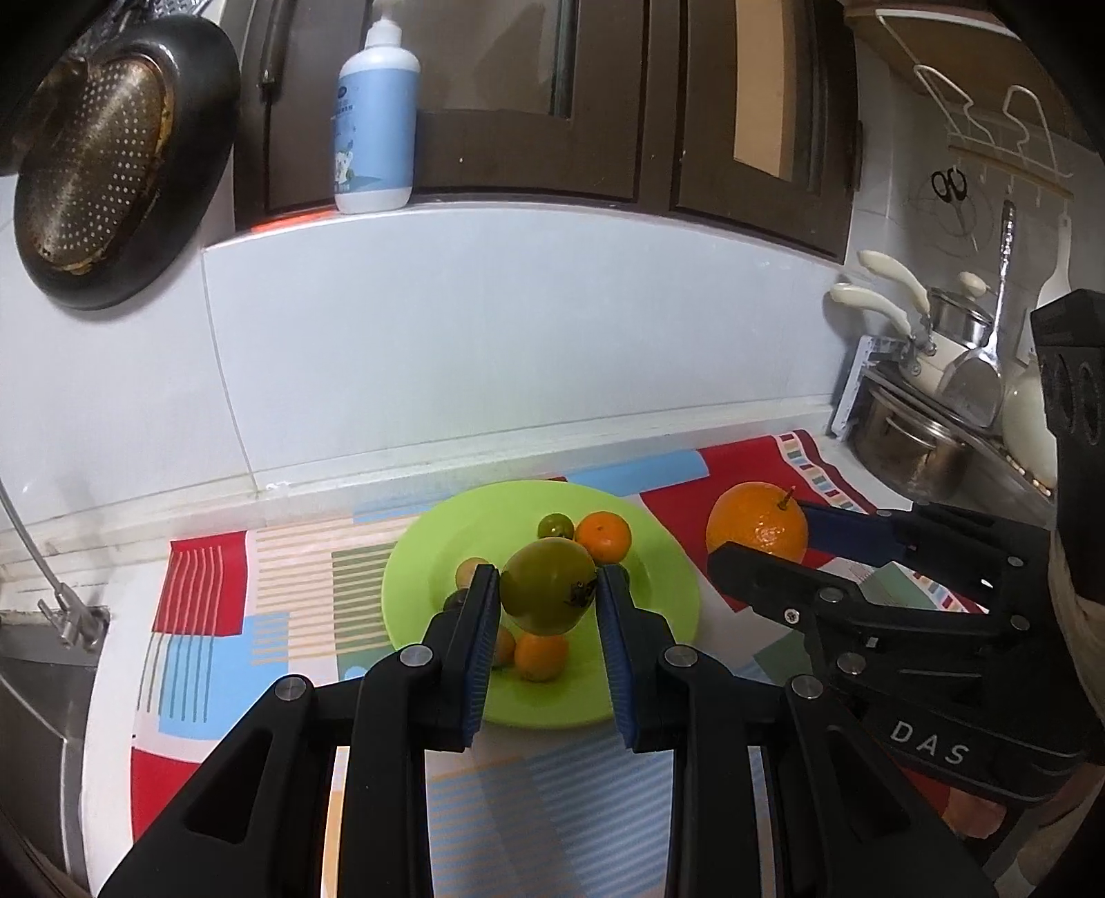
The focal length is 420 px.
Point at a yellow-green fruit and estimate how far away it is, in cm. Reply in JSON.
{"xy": [546, 584], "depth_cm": 10.8}
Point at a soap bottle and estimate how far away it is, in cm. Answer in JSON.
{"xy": [366, 176], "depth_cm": 21.6}
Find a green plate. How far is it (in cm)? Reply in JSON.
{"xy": [489, 522], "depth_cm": 33.6}
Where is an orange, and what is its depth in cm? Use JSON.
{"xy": [757, 516], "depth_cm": 12.9}
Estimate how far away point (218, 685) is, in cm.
19.2
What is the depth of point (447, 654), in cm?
8.1
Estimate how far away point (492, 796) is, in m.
0.17
